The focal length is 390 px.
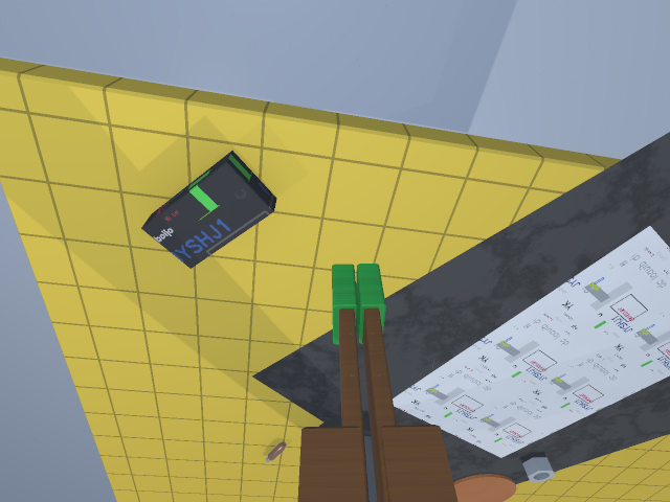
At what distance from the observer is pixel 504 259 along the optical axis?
0.319 metres

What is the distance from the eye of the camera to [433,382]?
0.414 m

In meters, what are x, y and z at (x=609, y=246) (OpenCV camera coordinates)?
(0.221, -0.004, 0.314)

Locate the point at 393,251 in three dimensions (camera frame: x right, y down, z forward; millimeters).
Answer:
(47, 0, 312)

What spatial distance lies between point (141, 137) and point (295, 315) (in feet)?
0.615

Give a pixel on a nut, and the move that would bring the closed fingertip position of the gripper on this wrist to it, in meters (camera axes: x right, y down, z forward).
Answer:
(538,470), offset (0.255, 0.270, 0.341)

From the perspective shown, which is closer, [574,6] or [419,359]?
[419,359]

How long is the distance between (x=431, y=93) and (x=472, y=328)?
36.38 inches

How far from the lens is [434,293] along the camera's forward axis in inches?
13.35

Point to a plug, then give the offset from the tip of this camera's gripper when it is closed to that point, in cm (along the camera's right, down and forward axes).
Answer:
(275, 452), offset (-8.1, 23.3, 31.3)

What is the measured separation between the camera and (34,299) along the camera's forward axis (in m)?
1.534

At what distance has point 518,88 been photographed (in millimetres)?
1111

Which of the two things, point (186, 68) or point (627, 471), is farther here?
point (186, 68)

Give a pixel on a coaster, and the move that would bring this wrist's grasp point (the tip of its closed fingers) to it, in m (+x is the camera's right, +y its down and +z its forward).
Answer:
(485, 488), offset (0.208, 0.329, 0.397)

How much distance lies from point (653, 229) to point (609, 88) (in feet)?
3.523

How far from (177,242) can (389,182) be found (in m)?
0.156

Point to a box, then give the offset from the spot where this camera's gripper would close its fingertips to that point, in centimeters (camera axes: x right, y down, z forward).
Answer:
(210, 211), offset (-9.2, -4.0, 10.0)

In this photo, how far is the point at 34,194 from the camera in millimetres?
274

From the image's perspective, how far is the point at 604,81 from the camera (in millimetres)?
1105

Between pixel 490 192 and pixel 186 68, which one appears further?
pixel 186 68

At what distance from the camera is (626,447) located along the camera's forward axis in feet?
1.664
